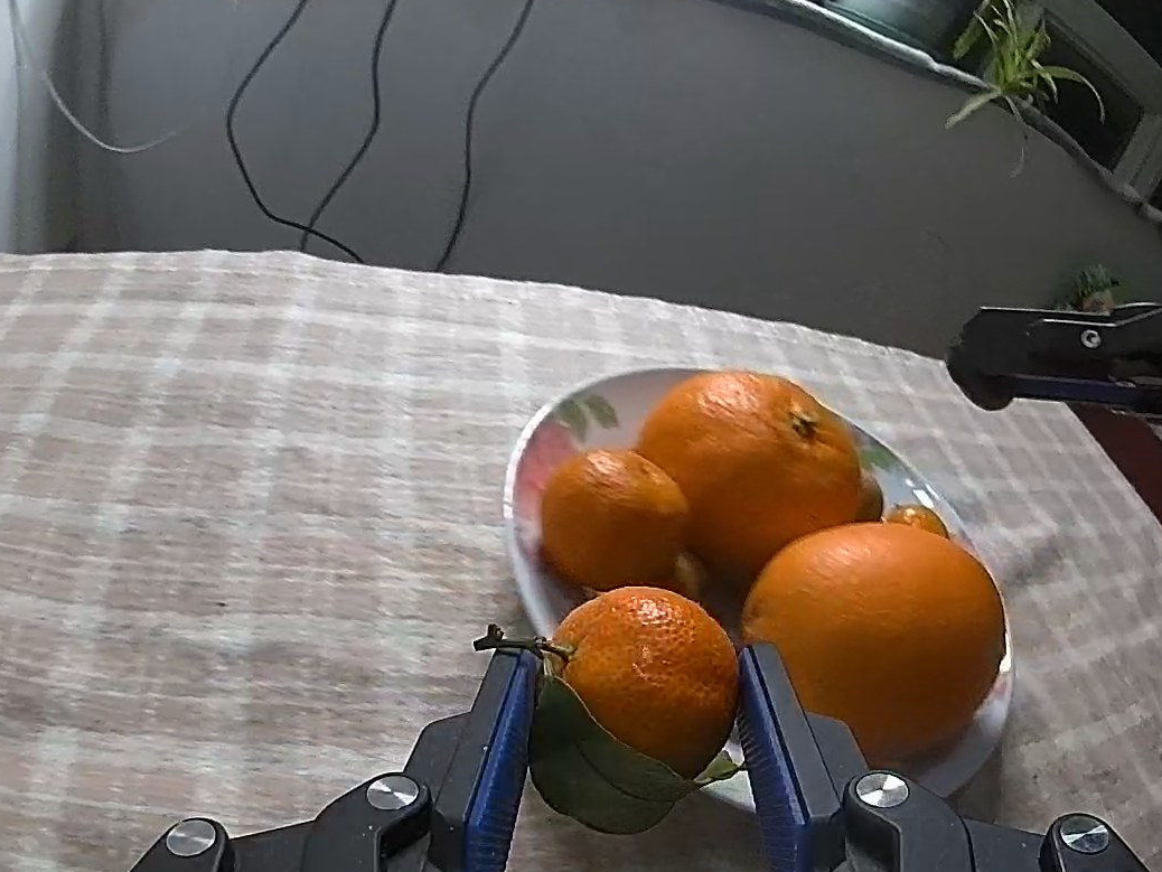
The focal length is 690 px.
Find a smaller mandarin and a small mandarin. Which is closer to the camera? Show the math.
Smaller mandarin: pixel (610, 517), depth ≈ 16.9 cm
Small mandarin: pixel (650, 675), depth ≈ 10.6 cm
Comparison: 10.6 < 16.9
Closer to the camera: small mandarin
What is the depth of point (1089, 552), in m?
0.340
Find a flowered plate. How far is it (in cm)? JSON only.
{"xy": [537, 436], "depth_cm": 21.0}
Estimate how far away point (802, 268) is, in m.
0.711
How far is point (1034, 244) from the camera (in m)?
0.758
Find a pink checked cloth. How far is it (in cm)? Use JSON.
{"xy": [147, 469], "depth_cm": 18.8}
